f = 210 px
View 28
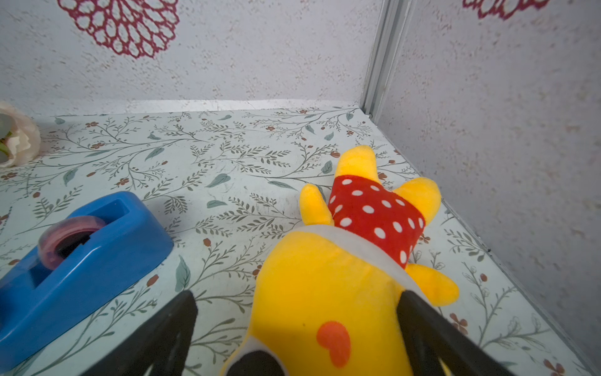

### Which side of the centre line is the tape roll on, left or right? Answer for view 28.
left

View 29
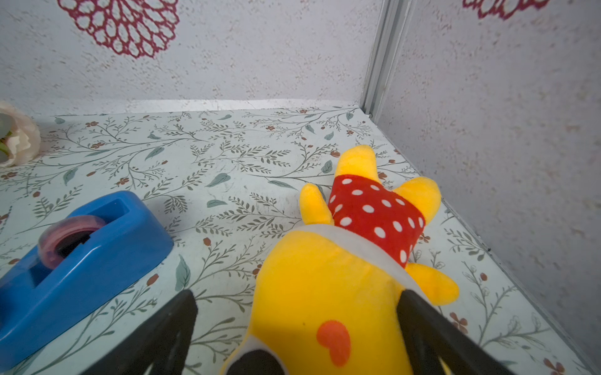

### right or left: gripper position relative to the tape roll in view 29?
right

